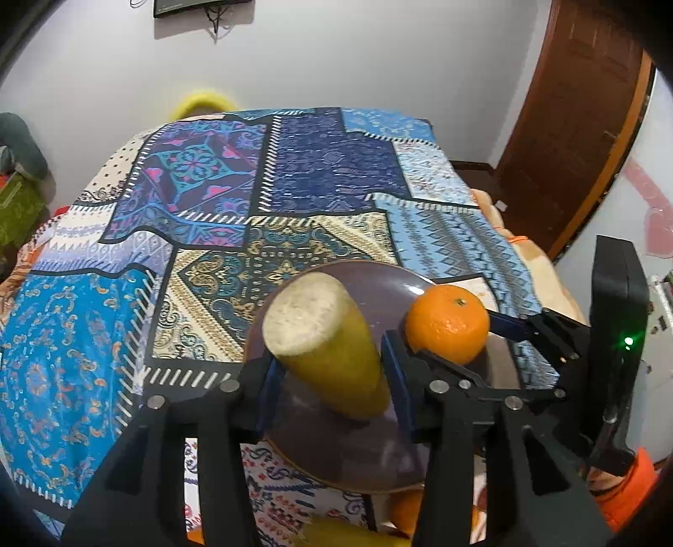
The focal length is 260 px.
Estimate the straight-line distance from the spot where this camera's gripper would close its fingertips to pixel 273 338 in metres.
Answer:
0.046

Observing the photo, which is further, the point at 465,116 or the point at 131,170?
the point at 465,116

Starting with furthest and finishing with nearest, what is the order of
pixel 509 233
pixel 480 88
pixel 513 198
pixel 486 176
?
pixel 486 176
pixel 513 198
pixel 480 88
pixel 509 233

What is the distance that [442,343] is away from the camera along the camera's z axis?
0.537 feet

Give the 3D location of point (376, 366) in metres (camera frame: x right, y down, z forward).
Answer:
(0.017, 0.042, 0.108)

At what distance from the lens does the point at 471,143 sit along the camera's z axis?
1582 mm

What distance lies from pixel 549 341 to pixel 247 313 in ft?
0.787

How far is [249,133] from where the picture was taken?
367mm

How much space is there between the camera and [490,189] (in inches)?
65.17

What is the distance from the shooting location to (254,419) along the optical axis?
6.4 cm

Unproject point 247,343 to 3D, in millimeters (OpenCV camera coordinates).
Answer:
(-63, 51, 169)

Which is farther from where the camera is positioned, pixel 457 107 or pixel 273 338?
pixel 457 107

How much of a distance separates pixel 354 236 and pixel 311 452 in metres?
0.226

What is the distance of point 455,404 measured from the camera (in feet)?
0.213

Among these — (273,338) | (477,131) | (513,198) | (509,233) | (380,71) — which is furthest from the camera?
(513,198)

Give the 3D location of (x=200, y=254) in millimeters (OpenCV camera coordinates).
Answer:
(-139, -17, 235)

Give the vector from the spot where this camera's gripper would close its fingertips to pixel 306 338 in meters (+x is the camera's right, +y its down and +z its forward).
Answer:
(-0.011, -0.011, -0.042)

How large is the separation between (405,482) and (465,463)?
11.5 cm

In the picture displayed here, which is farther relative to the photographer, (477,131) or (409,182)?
(477,131)

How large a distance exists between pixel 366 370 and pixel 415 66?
1490 mm

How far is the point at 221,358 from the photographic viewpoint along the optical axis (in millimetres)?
174

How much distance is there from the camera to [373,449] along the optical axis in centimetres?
14.2

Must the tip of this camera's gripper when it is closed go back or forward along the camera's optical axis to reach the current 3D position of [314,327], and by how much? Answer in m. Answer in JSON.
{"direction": "back", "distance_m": 0.039}

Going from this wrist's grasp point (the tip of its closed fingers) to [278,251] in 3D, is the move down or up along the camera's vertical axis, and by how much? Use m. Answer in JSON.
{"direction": "up", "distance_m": 0.056}

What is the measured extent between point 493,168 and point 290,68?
1.786 m

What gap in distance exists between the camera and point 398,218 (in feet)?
1.057

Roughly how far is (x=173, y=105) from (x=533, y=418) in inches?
50.73
